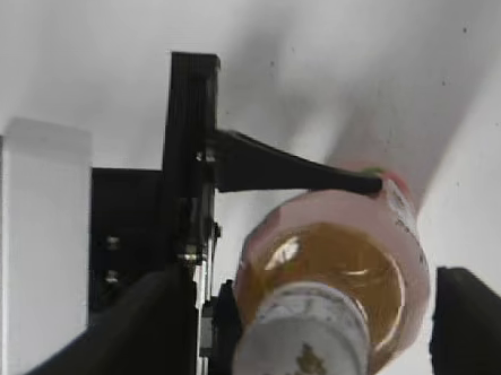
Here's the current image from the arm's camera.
[INFO] range to the bottle from gripper tips: 2.1 cm
[INFO] camera depth of the cap: 12.0 cm
